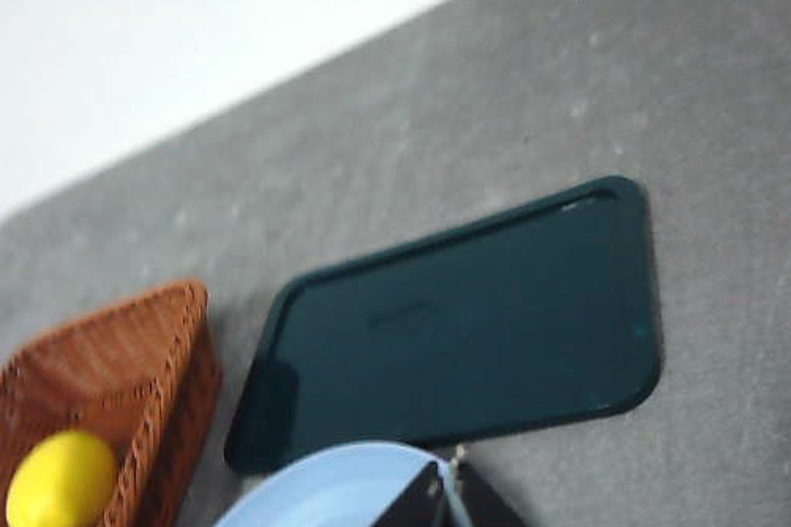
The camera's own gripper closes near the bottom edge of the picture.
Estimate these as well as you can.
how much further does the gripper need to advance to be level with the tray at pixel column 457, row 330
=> Around 28.0 cm to go.
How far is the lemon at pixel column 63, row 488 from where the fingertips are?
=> My estimate: 37.2 cm.
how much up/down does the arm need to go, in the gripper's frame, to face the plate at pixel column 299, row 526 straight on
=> Move 15.5 cm down.
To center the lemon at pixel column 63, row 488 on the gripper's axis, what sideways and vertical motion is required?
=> The gripper should go 22.2 cm to the left and 15.8 cm down.
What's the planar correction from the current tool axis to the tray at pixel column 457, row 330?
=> The in-plane displacement from the gripper axis to the tray at pixel column 457, row 330 amounts to 0.6 cm to the right and 7.0 cm down.
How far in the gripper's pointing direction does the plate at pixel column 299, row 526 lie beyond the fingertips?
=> About 21.1 cm.
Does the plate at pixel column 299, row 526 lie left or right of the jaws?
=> I'm going with left.
